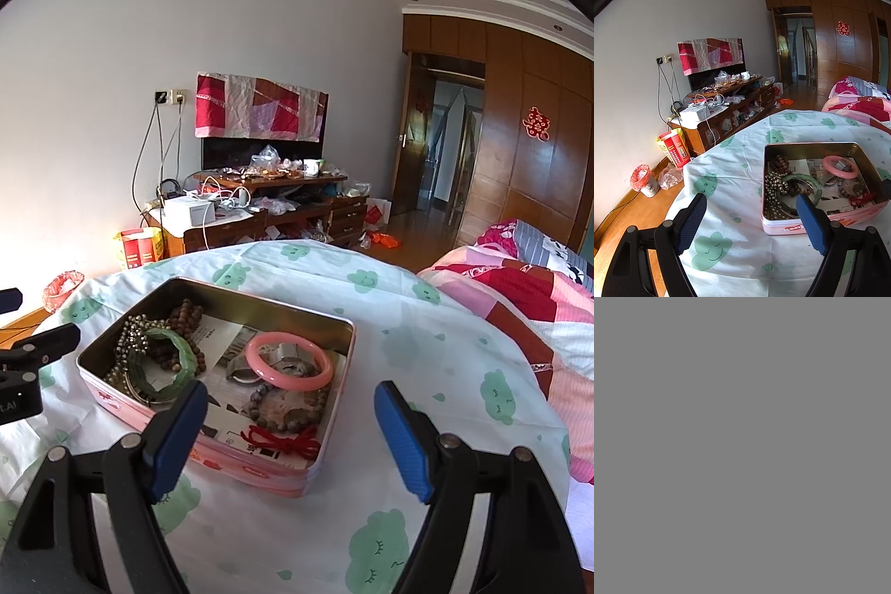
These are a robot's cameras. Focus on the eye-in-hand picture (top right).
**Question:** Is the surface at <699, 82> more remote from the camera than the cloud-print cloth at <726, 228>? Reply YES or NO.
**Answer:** YES

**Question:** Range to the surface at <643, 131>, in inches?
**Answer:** About 42.1 inches.

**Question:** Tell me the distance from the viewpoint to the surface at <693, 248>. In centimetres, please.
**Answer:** Estimated at 14.8 centimetres.

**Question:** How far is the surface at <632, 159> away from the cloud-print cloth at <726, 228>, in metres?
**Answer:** About 1.337 metres.

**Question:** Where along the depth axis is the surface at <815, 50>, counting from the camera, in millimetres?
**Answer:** Depth: 2515 millimetres.

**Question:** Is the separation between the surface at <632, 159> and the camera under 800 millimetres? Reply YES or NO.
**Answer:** NO

